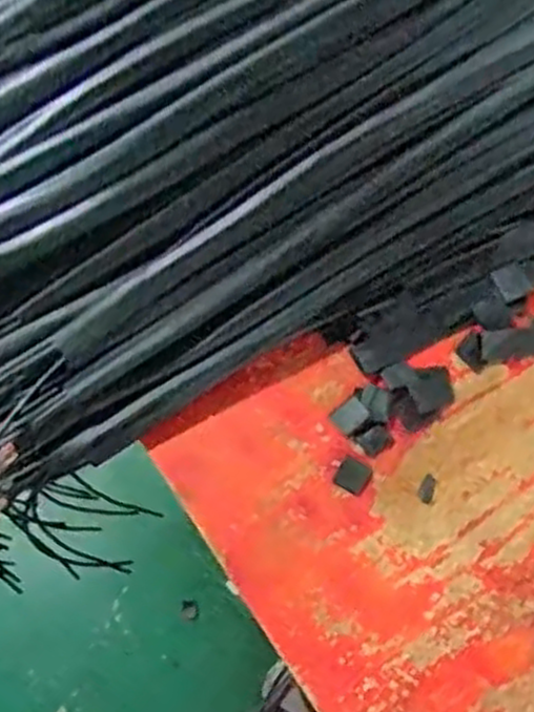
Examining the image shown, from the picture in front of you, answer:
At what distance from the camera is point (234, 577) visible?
0.608m

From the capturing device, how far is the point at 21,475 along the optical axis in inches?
24.75

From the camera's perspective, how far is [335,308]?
26.20 inches

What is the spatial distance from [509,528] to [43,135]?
48.6 cm

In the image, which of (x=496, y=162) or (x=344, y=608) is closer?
(x=344, y=608)

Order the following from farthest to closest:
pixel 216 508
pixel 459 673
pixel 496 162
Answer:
pixel 496 162
pixel 216 508
pixel 459 673

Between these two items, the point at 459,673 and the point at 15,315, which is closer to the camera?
the point at 459,673

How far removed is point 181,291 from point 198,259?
0.029 m

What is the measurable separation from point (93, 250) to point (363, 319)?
215 millimetres

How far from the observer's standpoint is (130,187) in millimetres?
677

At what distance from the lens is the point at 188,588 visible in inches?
53.33

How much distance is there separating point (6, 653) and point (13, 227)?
38.25 inches

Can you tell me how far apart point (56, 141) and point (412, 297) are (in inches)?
12.25

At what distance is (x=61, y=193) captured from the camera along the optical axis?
674 millimetres

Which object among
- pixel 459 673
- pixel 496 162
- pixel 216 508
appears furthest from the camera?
pixel 496 162

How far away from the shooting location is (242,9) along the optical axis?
2.530ft

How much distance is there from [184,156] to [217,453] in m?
0.239

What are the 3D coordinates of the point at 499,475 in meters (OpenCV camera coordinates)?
(0.182, 0.093, 0.619)

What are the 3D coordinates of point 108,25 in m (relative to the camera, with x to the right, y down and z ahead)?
(-0.132, -0.278, 0.773)

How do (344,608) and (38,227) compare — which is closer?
(344,608)

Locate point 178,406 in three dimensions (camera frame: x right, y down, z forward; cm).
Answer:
(-6.8, 4.2, 64.7)

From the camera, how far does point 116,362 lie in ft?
2.083

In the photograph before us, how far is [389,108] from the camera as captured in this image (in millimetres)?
700
